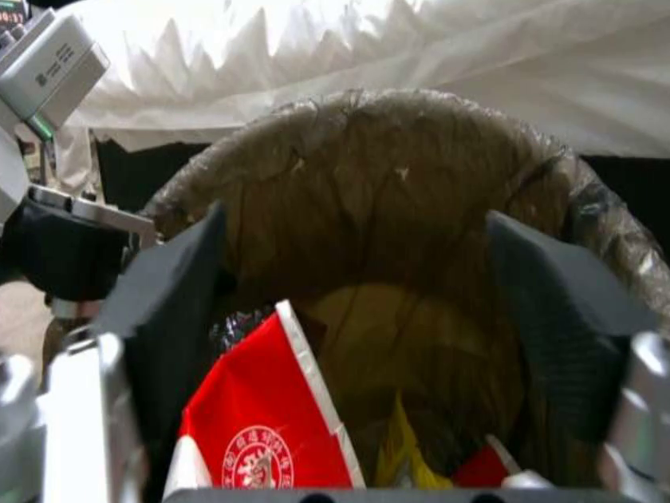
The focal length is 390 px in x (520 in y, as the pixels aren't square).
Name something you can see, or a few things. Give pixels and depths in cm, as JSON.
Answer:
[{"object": "red wrapper", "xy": [266, 425], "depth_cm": 19.9}]

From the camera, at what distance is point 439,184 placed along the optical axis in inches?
8.00

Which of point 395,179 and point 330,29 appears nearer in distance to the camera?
point 395,179

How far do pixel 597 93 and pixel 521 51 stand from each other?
8.3cm

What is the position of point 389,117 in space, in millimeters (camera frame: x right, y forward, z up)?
(27, 193, 50)

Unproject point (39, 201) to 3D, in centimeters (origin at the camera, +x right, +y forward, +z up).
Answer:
(-12.6, 16.3, 1.6)

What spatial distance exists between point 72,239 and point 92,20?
755mm

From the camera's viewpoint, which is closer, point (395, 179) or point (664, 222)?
point (395, 179)

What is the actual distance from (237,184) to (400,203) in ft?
0.304

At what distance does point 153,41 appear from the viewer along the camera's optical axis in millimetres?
641

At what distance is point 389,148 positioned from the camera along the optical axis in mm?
202

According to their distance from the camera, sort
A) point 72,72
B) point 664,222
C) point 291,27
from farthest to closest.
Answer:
point 291,27, point 664,222, point 72,72

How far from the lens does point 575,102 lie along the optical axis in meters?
0.407

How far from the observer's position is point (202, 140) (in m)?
0.673

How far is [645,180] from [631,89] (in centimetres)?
8.1

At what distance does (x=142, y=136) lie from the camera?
740 millimetres

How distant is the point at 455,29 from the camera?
41.7 centimetres

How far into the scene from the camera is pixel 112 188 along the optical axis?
86.8 cm
